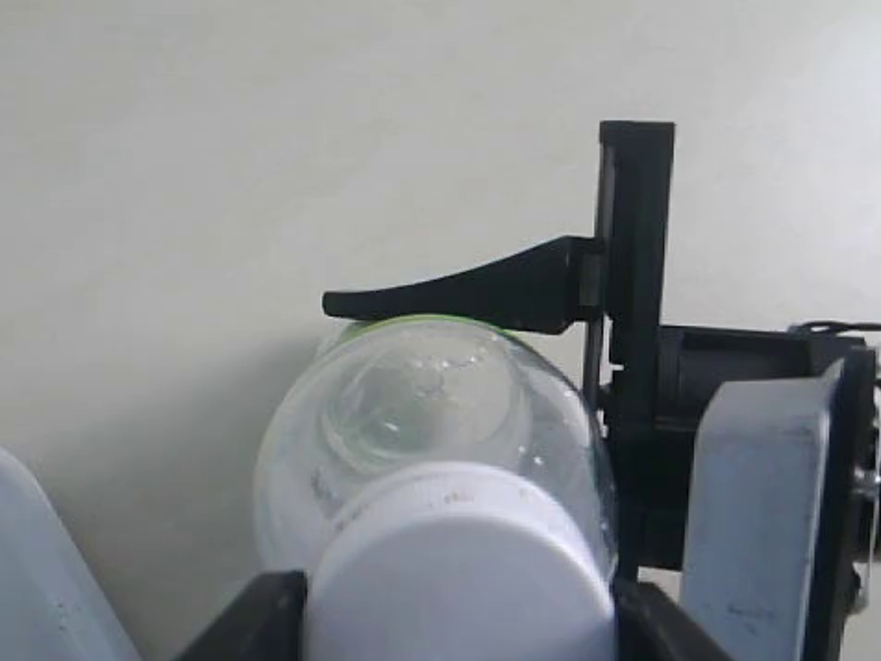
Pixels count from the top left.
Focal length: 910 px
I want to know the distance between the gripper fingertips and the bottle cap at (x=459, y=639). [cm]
1.9 centimetres.
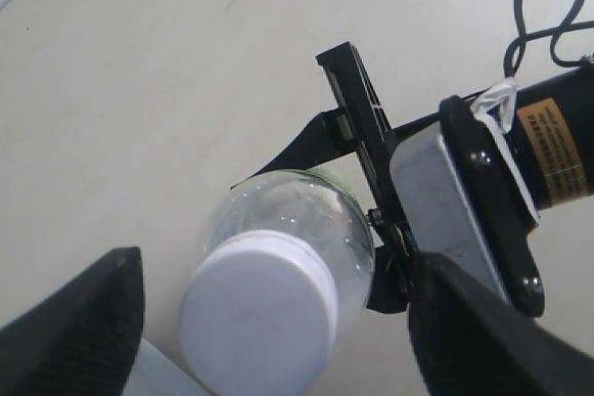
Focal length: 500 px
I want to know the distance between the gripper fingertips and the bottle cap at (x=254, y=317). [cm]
1.0 centimetres.
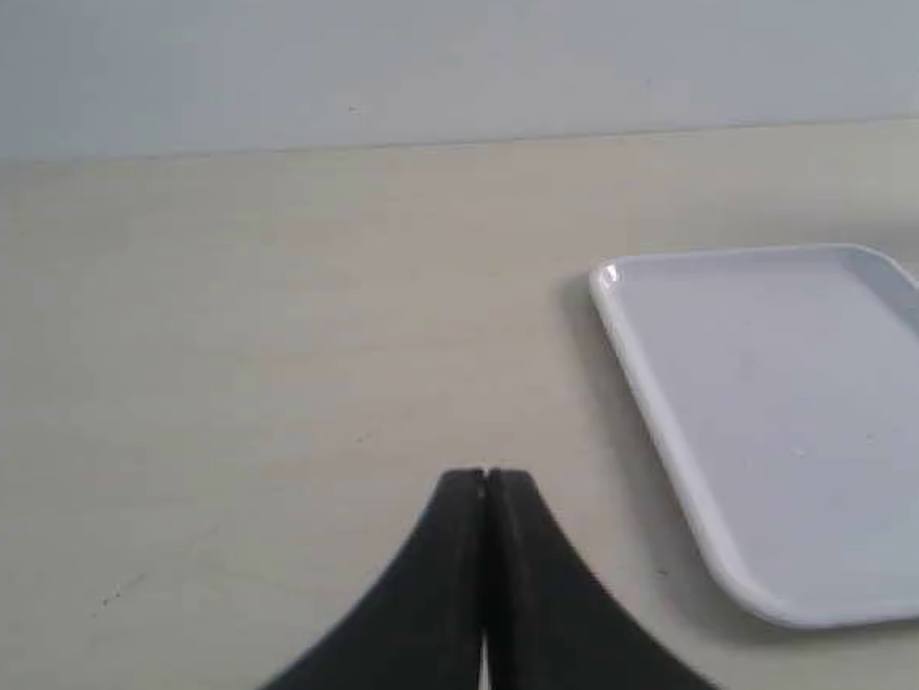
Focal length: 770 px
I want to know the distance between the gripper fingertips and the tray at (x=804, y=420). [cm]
28.2 centimetres.
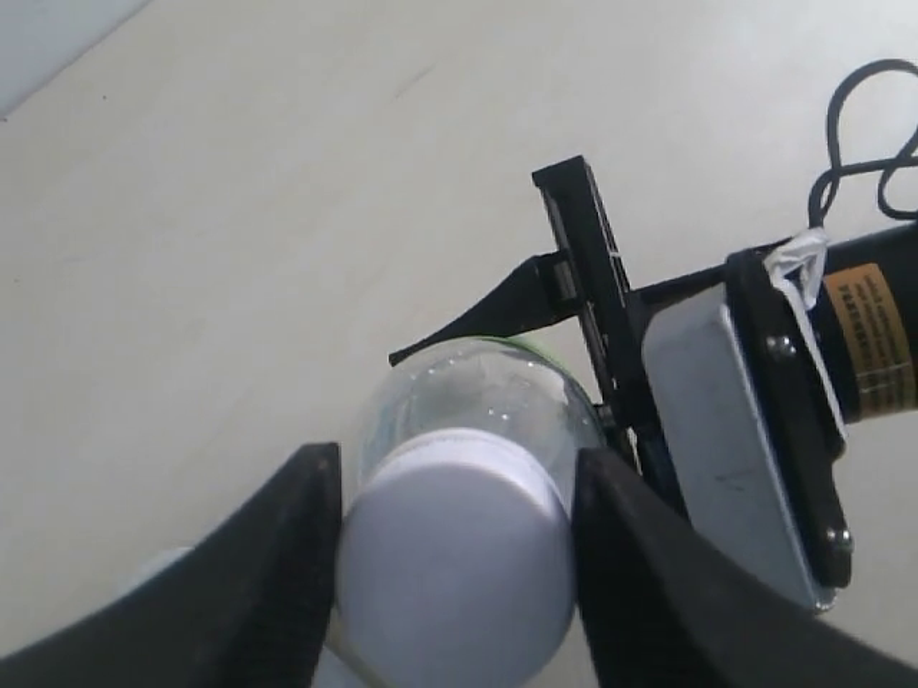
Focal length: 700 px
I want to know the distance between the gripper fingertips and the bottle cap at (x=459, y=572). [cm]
3.5 centimetres.
